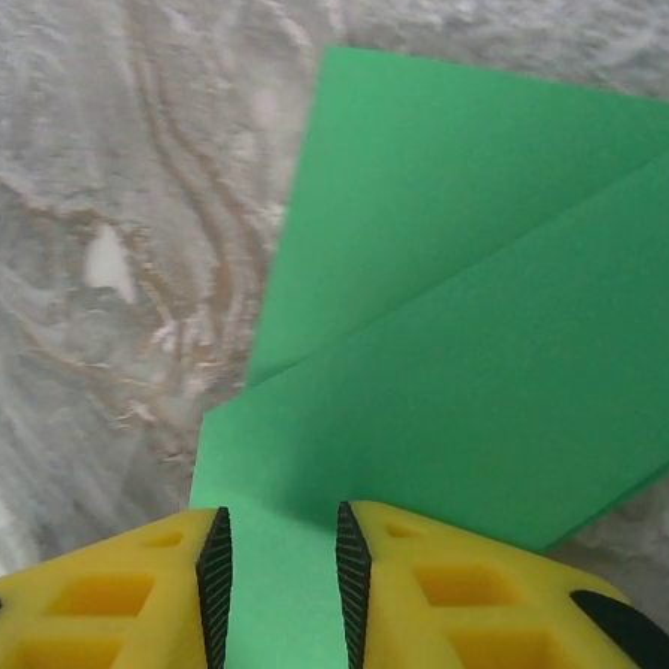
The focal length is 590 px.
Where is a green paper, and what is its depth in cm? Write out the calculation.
Position in the image: (526, 393)
Edge pixels: (433, 288), (571, 531)
Apparent size = sqrt((571 - 433)^2 + (531 - 288)^2) = 279 px
Real size: about 3.6 cm
Depth = focal length * real size / apparent size = 590 * 3.6 / 279 = 7.6 cm
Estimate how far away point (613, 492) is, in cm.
7.2
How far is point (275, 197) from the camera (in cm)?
10.7
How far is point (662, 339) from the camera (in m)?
0.067
